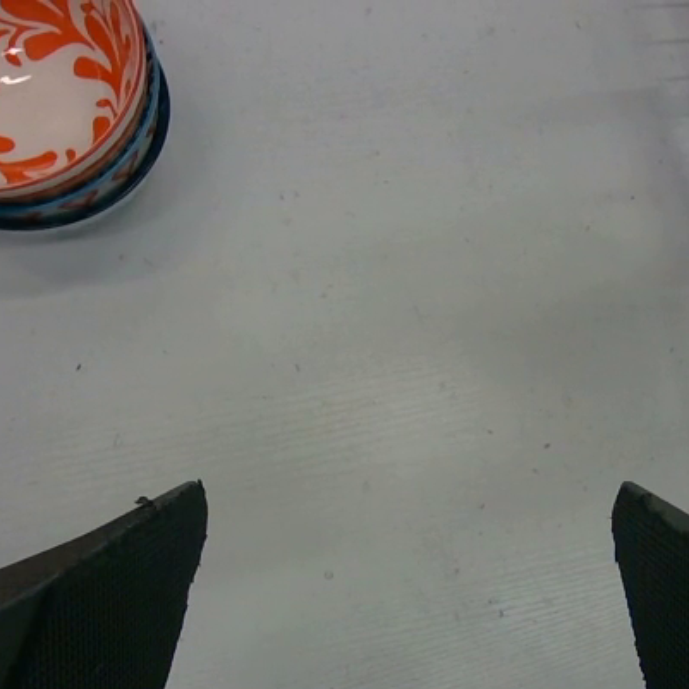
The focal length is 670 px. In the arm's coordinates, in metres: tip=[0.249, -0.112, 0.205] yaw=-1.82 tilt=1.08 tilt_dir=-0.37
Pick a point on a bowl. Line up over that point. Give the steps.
Bowl: at (6, 95)
Going straight down, the gripper lands at: (333, 553)
Error right in the picture: about -0.158 m
Error up in the picture: about 0.199 m
Picture right, in the arm's axes = (cos(yaw), sin(yaw)) = (cos(-1.82), sin(-1.82)) = (-0.247, -0.969)
Picture up, in the arm's axes = (-sin(yaw), cos(yaw)) = (0.969, -0.247)
Move = error right * picture right + error up * picture up = -0.158 * (-0.247, -0.969) + 0.199 * (0.969, -0.247) = (0.232, 0.104) m
Target = tip + move = (0.249, -0.112) + (0.232, 0.104) = (0.481, -0.008) m
Distance to move = sqrt(0.232^2 + 0.104^2) = 0.254 m
Lined up already (within 0.02 m)? 0.254 >= 0.02, so no
